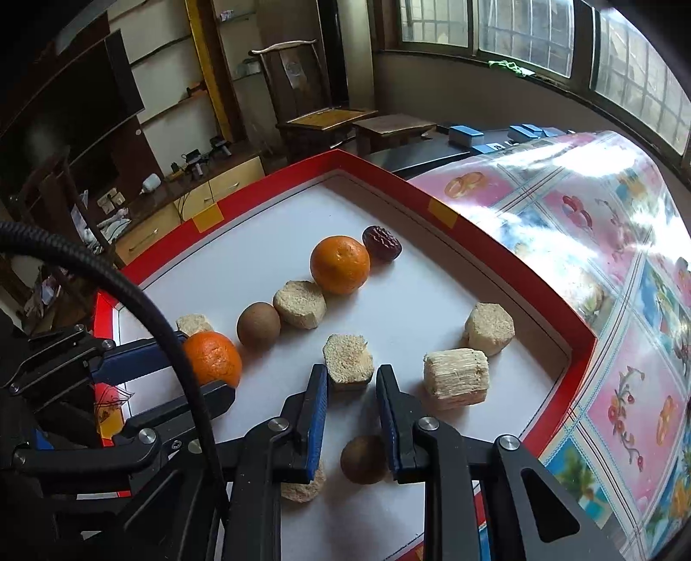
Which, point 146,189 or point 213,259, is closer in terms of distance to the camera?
point 213,259

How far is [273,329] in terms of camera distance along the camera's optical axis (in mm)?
132

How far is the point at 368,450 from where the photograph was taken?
94 mm

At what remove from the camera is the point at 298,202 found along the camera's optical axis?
22.0 cm

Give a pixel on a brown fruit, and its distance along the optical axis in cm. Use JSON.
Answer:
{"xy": [363, 460], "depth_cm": 9.2}

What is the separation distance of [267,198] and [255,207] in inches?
0.52

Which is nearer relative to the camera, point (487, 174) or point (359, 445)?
point (359, 445)

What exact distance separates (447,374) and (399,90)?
1890 millimetres

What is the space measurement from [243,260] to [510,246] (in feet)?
0.696

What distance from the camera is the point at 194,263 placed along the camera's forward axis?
0.192 meters

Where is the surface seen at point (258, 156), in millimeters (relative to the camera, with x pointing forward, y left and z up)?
(1320, 525, 877)

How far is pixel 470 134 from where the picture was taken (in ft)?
0.864

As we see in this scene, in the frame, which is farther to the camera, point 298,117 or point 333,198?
point 298,117

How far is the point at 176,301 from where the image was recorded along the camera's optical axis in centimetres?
17.2

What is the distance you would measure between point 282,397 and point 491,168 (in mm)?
279

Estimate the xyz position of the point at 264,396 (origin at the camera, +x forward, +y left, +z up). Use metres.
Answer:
(0.129, 0.044, -0.047)

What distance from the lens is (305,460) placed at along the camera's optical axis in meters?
0.067

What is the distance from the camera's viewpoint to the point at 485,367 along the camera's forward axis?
10.3cm
